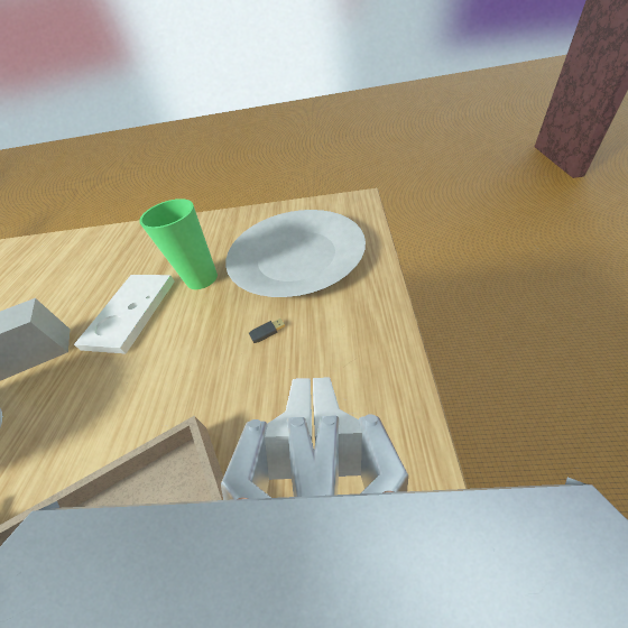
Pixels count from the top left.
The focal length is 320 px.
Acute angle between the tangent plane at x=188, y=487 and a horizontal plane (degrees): 0
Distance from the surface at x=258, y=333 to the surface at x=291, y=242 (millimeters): 186
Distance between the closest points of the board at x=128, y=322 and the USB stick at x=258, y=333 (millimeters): 154
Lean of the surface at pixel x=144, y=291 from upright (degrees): 89
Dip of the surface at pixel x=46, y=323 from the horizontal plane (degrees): 90
